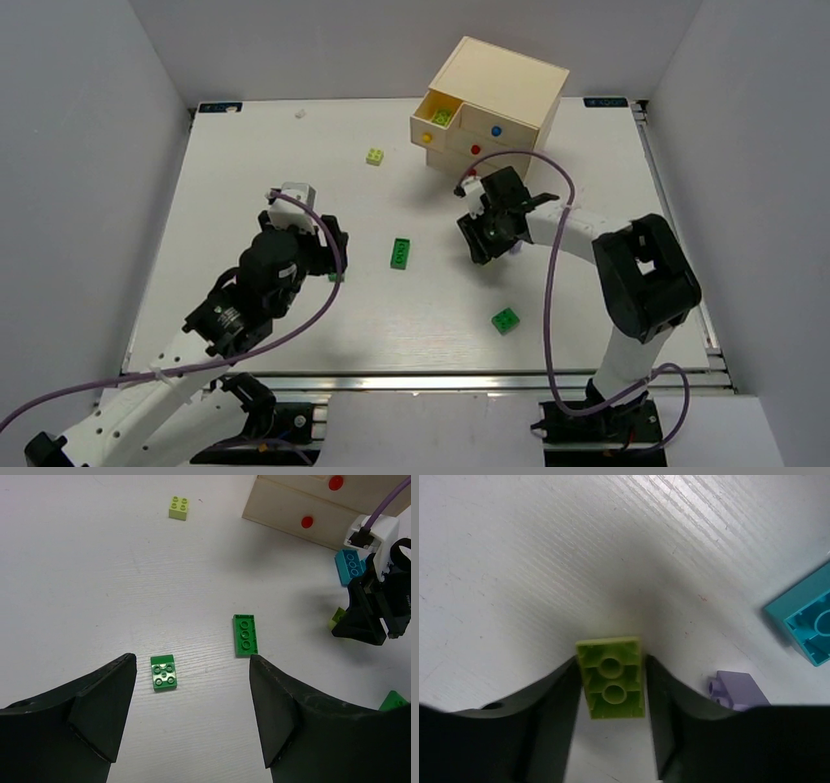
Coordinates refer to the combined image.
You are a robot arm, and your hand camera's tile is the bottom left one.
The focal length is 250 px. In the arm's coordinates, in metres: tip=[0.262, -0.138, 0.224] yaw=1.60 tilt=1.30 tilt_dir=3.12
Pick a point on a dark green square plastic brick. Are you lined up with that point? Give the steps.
Dark green square plastic brick: pixel (163, 672)
Spot straight below the gripper: (171, 705)
Gap right in the picture ≈ -0.013 m
Gap up in the picture ≈ 0.041 m
Picture right, in the arm's axes = (cos(yaw), sin(yaw)) = (cos(1.60), sin(1.60)) = (-0.029, 1.000)
Picture up, in the arm's axes = (-sin(yaw), cos(yaw)) = (-1.000, -0.029)
Move = gap right × picture right + gap up × picture up = -0.013 × (-0.029, 1.000) + 0.041 × (-1.000, -0.029) = (-0.041, -0.014) m
Target = tip + move = (0.262, -0.138) + (-0.041, -0.014) = (0.221, -0.152) m
Distance to move = √((-0.041)² + (-0.014)²) = 0.043 m
Lined up (within 0.02 m)? 0.043 ≥ 0.02, so no
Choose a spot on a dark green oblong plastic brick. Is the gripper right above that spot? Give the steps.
Dark green oblong plastic brick: pixel (245, 634)
Spot straight below the gripper: (171, 705)
Gap right in the picture ≈ 0.107 m
Gap up in the picture ≈ 0.105 m
Picture right, in the arm's axes = (cos(yaw), sin(yaw)) = (cos(1.60), sin(1.60)) = (-0.029, 1.000)
Picture up, in the arm's axes = (-sin(yaw), cos(yaw)) = (-1.000, -0.029)
Move = gap right × picture right + gap up × picture up = 0.107 × (-0.029, 1.000) + 0.105 × (-1.000, -0.029) = (-0.108, 0.104) m
Target = tip + move = (0.262, -0.138) + (-0.108, 0.104) = (0.154, -0.034) m
Distance to move = √((-0.108)² + 0.104²) = 0.150 m
Lined up (within 0.02 m)? 0.150 ≥ 0.02, so no
